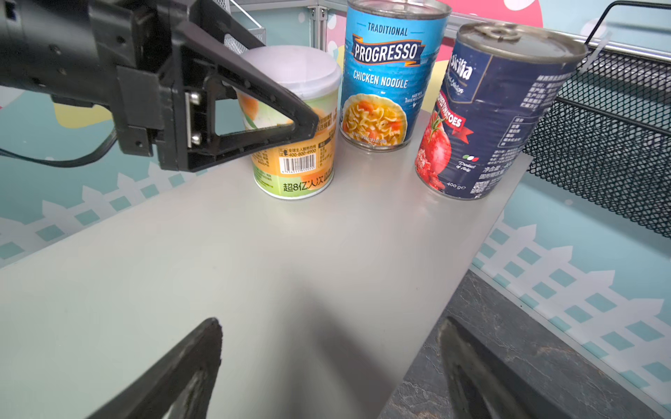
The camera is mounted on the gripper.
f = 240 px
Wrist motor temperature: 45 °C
Determine whether the spot at (371, 114) or the spot at (129, 185) is closer to the camera. When the spot at (371, 114) and the spot at (129, 185) are compared by distance to the camera, the closer is the spot at (371, 114).
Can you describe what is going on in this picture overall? A black robot gripper reaches in from the upper left over a smooth light grey surface holding several food containers. Behind it are a pale blue backdrop with a white picket fence pattern and some black wire mesh. Two dark gripper fingers also show at the bottom edge.
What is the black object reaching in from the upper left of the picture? A robot gripper
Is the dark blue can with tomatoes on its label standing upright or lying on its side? It is standing upright.
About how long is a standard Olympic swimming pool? A standard Olympic swimming pool is 50 metres long.
What's the depth of the spot at (120, 123) in this frame? The camera sees the spot at (120, 123) at a depth of 114mm.
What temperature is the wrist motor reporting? The wrist motor is reporting 45 °C.
Camera-to-Progresso can at (389, 72) range? The Progresso can at (389, 72) appears at a camera distance of 193mm.
